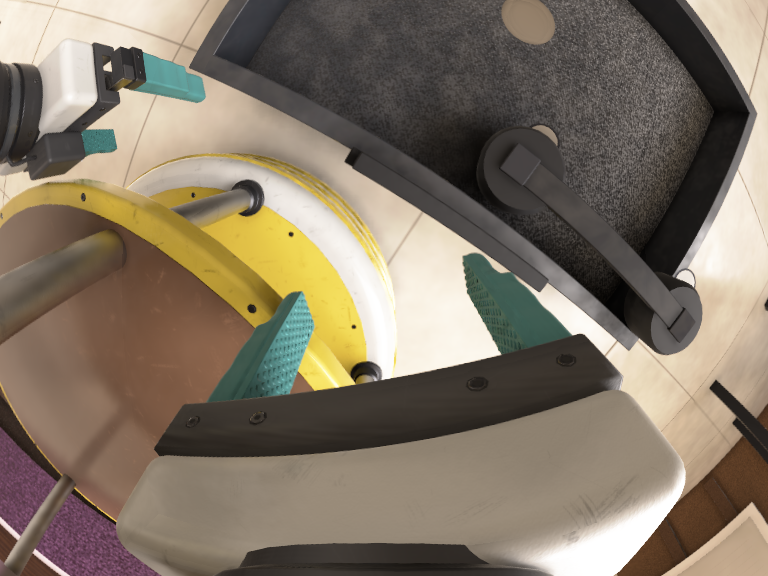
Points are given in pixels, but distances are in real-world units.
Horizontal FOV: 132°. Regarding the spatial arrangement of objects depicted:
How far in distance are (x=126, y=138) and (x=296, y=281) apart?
554mm

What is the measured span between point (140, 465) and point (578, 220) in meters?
0.565

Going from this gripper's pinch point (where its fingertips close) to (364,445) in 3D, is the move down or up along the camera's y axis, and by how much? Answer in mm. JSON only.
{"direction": "down", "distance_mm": 28}

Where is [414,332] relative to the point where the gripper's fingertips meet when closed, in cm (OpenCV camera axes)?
(6.2, 9.0, 50.1)

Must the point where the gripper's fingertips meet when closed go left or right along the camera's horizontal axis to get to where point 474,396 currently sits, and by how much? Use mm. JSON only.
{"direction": "right", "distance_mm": 17}

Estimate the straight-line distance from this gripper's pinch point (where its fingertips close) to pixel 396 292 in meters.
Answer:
0.468

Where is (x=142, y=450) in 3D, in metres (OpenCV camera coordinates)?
(-0.235, 0.158, 0.238)

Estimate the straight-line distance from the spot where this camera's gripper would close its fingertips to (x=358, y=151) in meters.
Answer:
0.210

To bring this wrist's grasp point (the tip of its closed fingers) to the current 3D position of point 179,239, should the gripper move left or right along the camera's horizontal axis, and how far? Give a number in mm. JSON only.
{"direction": "left", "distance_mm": 117}

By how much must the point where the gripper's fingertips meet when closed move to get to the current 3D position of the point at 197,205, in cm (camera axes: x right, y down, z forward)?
(-16.6, -7.6, 7.3)

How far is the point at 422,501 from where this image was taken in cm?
4.3

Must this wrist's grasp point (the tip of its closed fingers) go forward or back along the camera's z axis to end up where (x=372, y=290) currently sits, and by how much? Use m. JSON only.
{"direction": "forward", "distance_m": 0.257}

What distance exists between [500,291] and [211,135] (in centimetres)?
62.8

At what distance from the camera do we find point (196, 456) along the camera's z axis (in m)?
0.063

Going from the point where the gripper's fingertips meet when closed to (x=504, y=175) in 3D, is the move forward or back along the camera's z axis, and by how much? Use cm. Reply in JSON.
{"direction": "forward", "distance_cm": 17.8}

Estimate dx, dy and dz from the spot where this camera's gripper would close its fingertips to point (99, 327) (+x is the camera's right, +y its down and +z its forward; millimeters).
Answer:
(-216, 27, 1)

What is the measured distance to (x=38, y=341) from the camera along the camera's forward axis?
7.73 inches

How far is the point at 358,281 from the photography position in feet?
1.421

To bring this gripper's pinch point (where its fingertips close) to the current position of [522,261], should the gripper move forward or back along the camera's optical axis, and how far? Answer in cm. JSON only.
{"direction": "forward", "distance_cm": 17.1}

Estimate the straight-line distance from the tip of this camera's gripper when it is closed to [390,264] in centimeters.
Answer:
44.9
